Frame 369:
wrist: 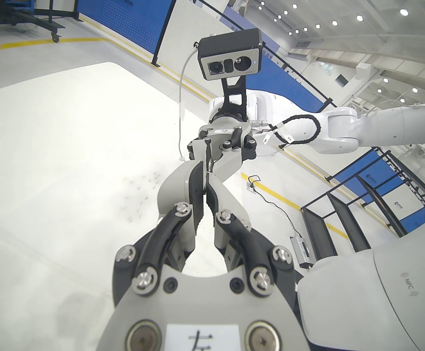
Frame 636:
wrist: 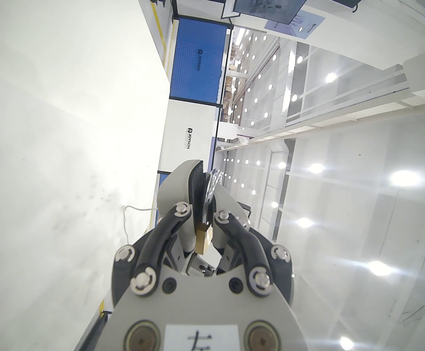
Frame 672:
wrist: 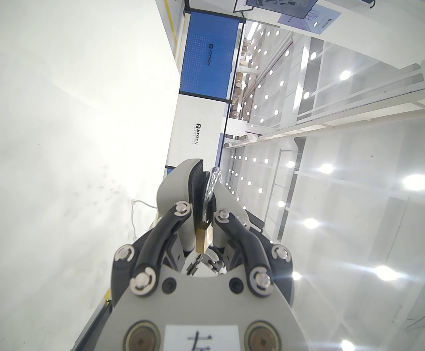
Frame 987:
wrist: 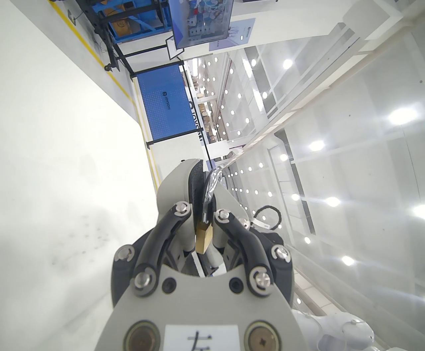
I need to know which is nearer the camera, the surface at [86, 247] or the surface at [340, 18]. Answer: The surface at [86, 247], I think.
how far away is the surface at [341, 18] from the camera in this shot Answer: The surface at [341, 18] sits about 9.2 feet away.
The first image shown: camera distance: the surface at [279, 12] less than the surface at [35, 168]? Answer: No
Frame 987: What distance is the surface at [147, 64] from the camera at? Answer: That's 9.9 feet.
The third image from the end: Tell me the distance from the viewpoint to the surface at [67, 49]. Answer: The depth is 0.5 feet.
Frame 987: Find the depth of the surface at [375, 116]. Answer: Estimated at 15.0 feet.
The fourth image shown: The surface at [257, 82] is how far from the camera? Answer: Around 24.7 feet.
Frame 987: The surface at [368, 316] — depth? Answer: I'd estimate 17.7 feet.
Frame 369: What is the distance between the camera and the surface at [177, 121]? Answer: 1.8 feet, roughly.
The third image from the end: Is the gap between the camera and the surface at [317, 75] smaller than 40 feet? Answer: Yes
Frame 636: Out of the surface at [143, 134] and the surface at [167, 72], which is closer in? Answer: The surface at [143, 134] is the nearer one.
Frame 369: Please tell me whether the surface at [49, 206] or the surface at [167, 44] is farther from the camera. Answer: The more distant is the surface at [167, 44].
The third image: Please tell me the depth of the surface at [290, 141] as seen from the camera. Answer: Roughly 26.5 feet.
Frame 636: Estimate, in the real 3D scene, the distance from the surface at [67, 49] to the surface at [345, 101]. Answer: It's about 24.6 feet.
